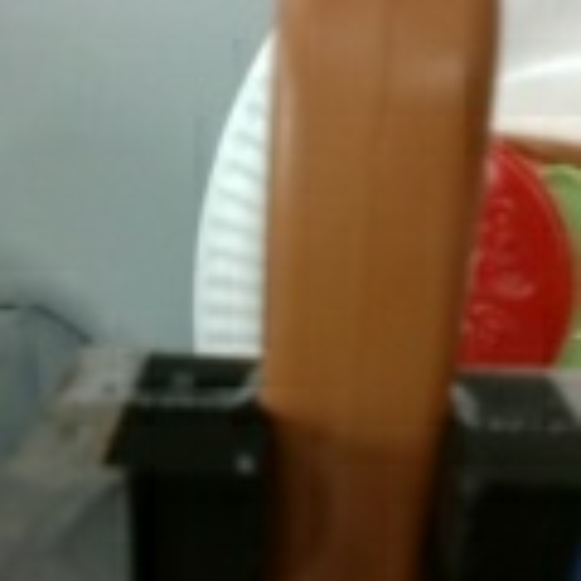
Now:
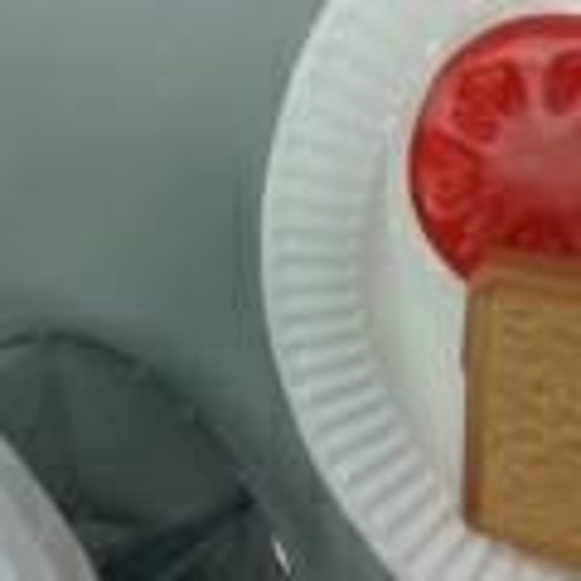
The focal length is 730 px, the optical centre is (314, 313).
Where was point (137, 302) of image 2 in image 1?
[104, 290]
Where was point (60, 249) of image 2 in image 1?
[45, 227]
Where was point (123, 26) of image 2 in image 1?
[110, 20]
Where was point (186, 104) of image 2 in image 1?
[157, 106]
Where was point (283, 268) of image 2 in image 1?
[213, 288]
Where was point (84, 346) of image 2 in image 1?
[58, 323]
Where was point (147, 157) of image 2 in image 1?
[121, 152]
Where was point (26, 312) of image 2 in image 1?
[14, 281]
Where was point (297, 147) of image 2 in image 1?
[233, 173]
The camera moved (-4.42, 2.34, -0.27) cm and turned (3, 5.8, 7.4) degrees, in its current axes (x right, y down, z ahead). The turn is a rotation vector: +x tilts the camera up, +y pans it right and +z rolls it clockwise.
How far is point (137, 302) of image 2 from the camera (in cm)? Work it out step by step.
In image 1: (104, 290)
Lens distortion: small
With the camera's turn undone = (104, 290) rotated by (-3, -5.8, -7.4) degrees = (23, 361)
Disparity in x = 23 − 137 = -114 px
Pixels from centre = 23 − 314 = -291 px
Depth = (focal length × move right − pixels from centre × move ahead) / disparity = (730 × (-4.42) − (-291) × (-0.27)) / (-114) = (-3226.6 − 78.57) / (-114) = -3305.17 / (-114) = 29.0 cm
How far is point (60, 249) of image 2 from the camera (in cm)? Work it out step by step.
In image 1: (45, 227)
Lens distortion: small
With the camera's turn undone = (45, 227) rotated by (-3, -5.8, -7.4) degrees = (-48, 304)
Disparity in x = -48 − 60 = -108 px
Pixels from centre = -48 − 314 = -362 px
Depth = (focal length × move right − pixels from centre × move ahead) / disparity = (730 × (-4.42) − (-362) × (-0.27)) / (-108) = (-3226.6 − 97.74) / (-108) = -3324.34 / (-108) = 30.8 cm
